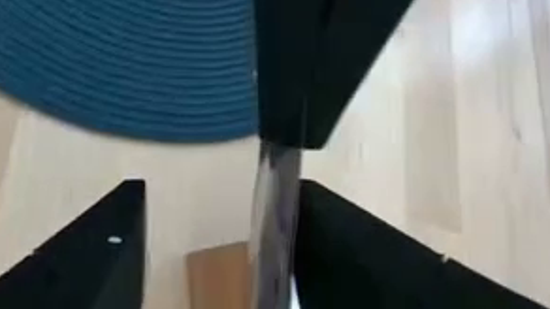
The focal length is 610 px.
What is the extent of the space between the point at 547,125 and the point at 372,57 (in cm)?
45.8

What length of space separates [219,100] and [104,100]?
6.6 cm

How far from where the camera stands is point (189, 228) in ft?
0.98

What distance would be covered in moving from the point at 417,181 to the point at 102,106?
211 millimetres

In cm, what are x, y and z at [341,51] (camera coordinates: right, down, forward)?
(0.9, -1.5, 9.0)

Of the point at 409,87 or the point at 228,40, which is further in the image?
the point at 409,87

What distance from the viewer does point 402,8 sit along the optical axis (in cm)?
8.7

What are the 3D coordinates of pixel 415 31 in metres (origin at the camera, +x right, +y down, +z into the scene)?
(0.096, -0.087, 0.444)

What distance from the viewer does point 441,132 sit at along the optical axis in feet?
1.41

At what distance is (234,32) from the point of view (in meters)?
0.34

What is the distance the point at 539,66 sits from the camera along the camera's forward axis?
20.70 inches

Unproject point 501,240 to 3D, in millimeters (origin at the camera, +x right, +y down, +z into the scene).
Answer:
(145, 54, 437)

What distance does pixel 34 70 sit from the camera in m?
0.27

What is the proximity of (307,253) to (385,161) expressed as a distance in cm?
29.1

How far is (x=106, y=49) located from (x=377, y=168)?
0.18 metres

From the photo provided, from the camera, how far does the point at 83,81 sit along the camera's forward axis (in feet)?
0.92

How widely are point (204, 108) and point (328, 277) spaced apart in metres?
0.23

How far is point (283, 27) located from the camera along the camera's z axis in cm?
8.8

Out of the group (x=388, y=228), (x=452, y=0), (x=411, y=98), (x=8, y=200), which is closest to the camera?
(x=388, y=228)

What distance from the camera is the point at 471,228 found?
1.388ft

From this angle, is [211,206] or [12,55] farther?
[211,206]

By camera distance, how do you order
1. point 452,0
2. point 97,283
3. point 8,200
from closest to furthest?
point 97,283 < point 8,200 < point 452,0

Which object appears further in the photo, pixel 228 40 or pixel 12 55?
pixel 228 40
